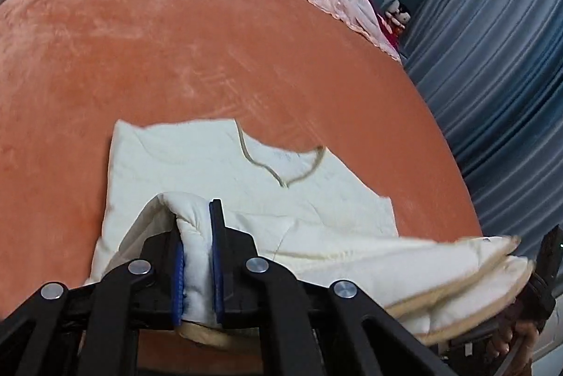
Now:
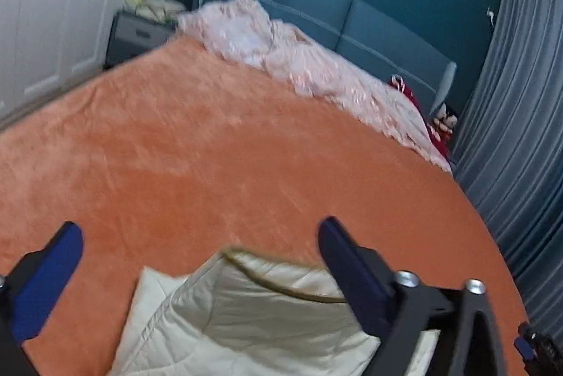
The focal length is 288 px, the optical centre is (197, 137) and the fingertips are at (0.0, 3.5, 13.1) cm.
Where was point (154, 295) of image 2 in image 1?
[130, 143]
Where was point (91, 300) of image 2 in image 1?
[71, 148]
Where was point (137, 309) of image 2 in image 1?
[117, 156]
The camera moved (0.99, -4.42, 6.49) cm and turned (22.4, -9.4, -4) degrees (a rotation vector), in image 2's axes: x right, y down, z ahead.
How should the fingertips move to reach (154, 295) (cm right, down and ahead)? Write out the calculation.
Match in image 1: (130, 143)
Lens distortion: too large to triangulate
Estimated depth ≈ 29.5 cm
Right of the camera ≈ -4.9 cm
Down from the camera ≈ 18.2 cm
From the fingertips = (right, down, depth) − fingertips = (-4.9, 18.2, 29.5) − (0.0, 3.5, 13.1) = (-4.9, 14.7, 16.4) cm
Would the fingertips close on that exact spot? no
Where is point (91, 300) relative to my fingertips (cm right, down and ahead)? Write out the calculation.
Match in image 1: (71, 148)
Lens distortion: too large to triangulate
Estimated depth ≈ 27.0 cm
Right of the camera ≈ -11.8 cm
Down from the camera ≈ 18.2 cm
From the fingertips = (right, down, depth) − fingertips = (-11.8, 18.2, 27.0) − (0.0, 3.5, 13.1) = (-11.8, 14.7, 13.9) cm
Would the fingertips close on that exact spot? no
